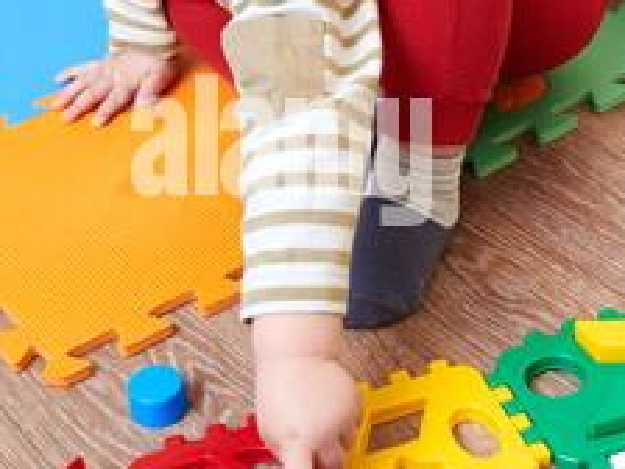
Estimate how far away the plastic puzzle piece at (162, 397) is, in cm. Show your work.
Endpoints: (158, 363), (158, 430)
Actual size ≈ 3.9 cm
Apparent size = 430 - 363 = 67 px
Focal length ≈ 1440 px
Distance from the camera = focal length · actual size / apparent size = 1440 · 3.9 / 67 = 83.8 cm
